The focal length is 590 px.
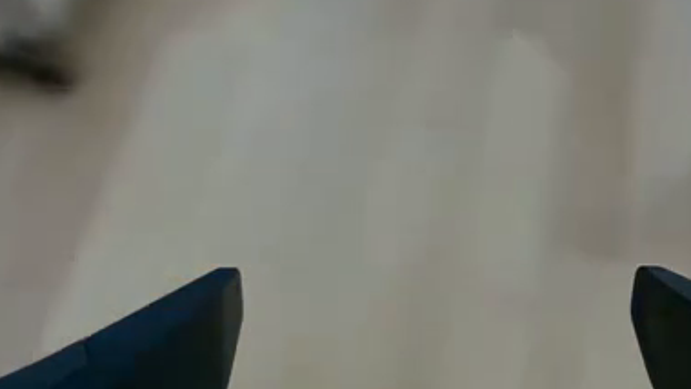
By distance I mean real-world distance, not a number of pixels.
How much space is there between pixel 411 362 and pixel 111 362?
0.784ft

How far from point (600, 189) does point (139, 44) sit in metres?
0.278

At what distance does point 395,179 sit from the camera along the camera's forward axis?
32.5 cm

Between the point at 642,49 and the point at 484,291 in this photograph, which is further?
the point at 642,49

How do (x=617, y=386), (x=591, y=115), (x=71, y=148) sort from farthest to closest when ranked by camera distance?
(x=591, y=115)
(x=71, y=148)
(x=617, y=386)

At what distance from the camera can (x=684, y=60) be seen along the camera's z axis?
0.362 m

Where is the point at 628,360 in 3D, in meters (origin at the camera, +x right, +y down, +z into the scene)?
(0.147, 0.086, 0.298)

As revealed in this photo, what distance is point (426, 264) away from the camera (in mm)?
310

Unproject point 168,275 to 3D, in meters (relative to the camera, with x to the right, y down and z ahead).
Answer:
(-0.089, 0.041, 0.300)

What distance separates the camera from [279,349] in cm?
29.1

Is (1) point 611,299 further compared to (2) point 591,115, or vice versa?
(2) point 591,115

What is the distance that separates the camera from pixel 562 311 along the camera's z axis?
1.002ft

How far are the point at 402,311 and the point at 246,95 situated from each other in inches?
5.83

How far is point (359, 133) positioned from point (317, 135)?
0.92 inches

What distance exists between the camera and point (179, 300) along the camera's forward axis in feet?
0.297

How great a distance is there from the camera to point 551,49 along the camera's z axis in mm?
359

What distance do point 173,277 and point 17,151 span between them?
10.9 cm

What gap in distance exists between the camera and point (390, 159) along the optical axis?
0.328 meters

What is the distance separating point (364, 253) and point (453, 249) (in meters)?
0.048

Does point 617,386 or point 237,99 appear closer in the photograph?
point 617,386

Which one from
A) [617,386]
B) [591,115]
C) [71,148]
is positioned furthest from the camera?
[591,115]

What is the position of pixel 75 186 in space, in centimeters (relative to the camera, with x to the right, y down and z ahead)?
(-14.0, -0.4, 31.3)

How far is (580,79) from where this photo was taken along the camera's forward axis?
0.353m
